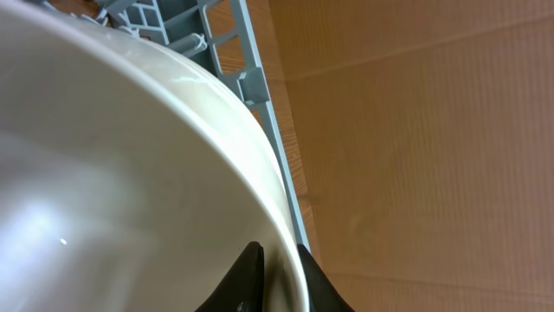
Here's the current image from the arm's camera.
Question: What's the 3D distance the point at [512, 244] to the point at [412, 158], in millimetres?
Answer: roughly 183 mm

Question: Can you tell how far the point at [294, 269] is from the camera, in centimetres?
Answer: roughly 6.9 cm

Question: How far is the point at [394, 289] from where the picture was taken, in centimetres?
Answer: roughly 49.9 cm

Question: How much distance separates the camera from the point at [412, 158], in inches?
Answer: roughly 17.4 in

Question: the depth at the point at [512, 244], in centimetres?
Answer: roughly 40.4 cm

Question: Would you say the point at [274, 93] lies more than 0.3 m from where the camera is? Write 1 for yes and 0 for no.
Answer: 1

